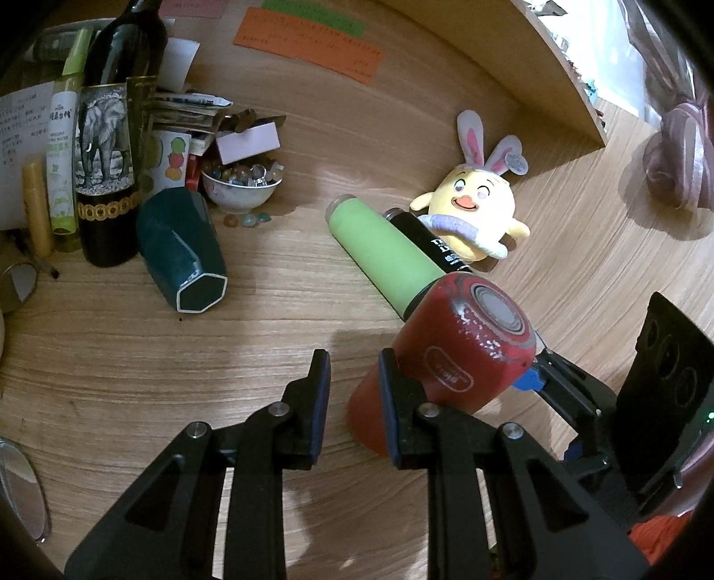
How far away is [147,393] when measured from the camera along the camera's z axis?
12.9 cm

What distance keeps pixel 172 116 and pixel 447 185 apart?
436mm

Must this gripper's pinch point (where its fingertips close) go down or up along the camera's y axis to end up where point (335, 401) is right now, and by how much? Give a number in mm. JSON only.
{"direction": "down", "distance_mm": 49}

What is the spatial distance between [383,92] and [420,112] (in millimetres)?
80

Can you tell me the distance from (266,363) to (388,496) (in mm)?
130

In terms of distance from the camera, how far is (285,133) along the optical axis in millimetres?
341

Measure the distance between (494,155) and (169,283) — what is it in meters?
0.548

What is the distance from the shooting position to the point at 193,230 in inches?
6.89

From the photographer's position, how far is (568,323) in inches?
14.39

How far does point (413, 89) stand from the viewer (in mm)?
351

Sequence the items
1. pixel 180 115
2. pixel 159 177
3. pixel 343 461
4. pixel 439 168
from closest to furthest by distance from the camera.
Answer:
pixel 343 461 → pixel 180 115 → pixel 159 177 → pixel 439 168

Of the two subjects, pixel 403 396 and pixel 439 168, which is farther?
pixel 439 168

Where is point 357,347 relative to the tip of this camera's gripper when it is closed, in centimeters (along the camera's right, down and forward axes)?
(0.1, 1.8, 10.9)

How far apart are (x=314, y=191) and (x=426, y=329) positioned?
37.6 cm

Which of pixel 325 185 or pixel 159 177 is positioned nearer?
pixel 159 177

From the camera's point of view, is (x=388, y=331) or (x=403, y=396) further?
(x=388, y=331)

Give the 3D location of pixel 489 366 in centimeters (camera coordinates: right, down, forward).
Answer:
(5.1, 3.0, 9.4)

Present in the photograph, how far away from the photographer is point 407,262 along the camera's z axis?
27.4cm

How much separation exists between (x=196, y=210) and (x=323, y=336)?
152mm

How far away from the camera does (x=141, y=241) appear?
0.167 metres

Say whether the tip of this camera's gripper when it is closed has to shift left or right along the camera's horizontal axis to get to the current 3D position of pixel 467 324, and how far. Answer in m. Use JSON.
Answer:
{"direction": "right", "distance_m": 0.042}

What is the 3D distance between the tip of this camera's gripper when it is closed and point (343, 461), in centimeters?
8.4

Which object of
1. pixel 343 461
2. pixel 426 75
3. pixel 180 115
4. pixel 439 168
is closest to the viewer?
pixel 343 461

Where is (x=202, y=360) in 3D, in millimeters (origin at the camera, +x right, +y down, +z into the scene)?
(-110, 51, 168)

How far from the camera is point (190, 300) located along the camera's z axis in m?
0.173

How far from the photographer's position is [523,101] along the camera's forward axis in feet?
1.242

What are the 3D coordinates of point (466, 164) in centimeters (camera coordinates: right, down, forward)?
(20.5, -23.1, 44.5)
